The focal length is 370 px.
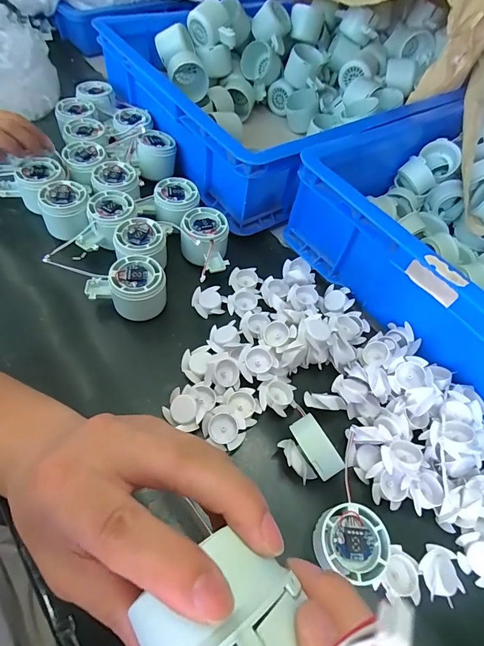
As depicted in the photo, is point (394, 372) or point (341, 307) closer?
point (394, 372)

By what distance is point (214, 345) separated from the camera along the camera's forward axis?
400mm

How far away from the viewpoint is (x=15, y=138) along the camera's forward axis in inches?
17.68

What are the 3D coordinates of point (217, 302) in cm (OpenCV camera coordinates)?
(-2.8, -2.4, 43.7)

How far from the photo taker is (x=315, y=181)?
1.320 ft

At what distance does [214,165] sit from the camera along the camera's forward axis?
48.1cm

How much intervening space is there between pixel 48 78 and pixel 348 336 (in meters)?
0.693

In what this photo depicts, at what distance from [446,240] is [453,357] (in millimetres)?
170

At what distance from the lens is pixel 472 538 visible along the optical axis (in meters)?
0.316

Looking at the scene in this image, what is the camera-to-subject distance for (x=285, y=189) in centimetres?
49.3

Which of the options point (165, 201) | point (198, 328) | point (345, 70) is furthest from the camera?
point (345, 70)

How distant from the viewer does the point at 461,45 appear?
1.650 ft

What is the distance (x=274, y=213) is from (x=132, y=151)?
219 millimetres

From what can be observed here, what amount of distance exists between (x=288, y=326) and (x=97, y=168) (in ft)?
1.067

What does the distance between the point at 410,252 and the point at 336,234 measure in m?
0.103

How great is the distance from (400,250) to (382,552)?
0.254 metres

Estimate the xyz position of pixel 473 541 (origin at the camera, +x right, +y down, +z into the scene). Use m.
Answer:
(0.196, 0.185, 0.315)

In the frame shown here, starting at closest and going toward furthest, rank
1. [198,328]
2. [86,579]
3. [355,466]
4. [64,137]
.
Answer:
[86,579] → [355,466] → [198,328] → [64,137]

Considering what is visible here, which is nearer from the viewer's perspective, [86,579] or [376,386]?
[86,579]

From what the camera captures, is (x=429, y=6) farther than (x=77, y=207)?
Yes

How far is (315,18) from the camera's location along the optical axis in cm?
62.9

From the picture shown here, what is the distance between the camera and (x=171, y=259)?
19.35 inches

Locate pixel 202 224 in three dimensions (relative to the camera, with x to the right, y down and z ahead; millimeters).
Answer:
(-48, -120, 455)
